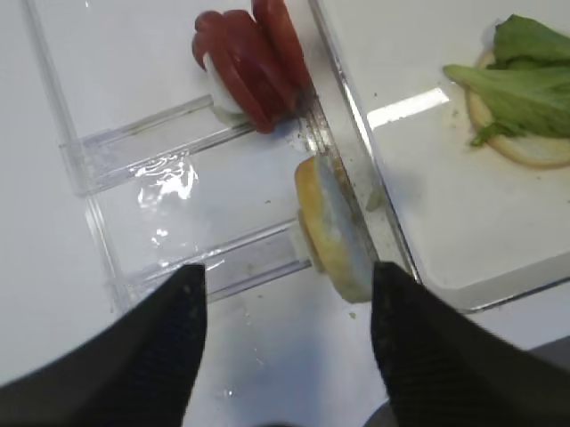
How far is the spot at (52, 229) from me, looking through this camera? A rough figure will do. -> 31 cm.
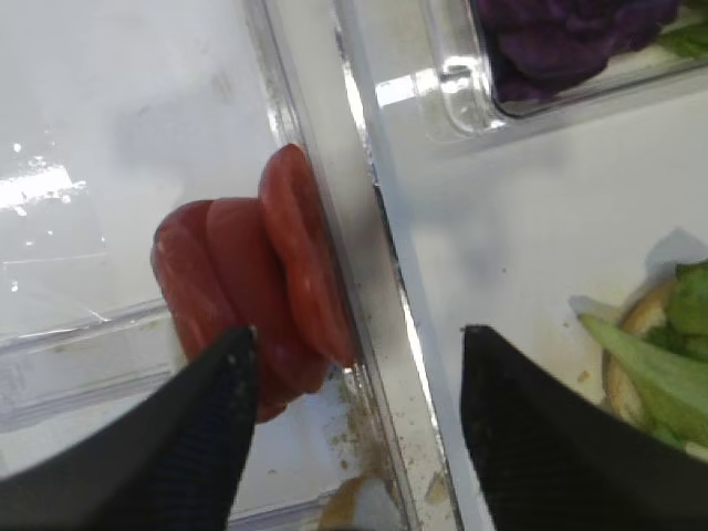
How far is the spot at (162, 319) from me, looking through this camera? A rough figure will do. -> 23 cm.
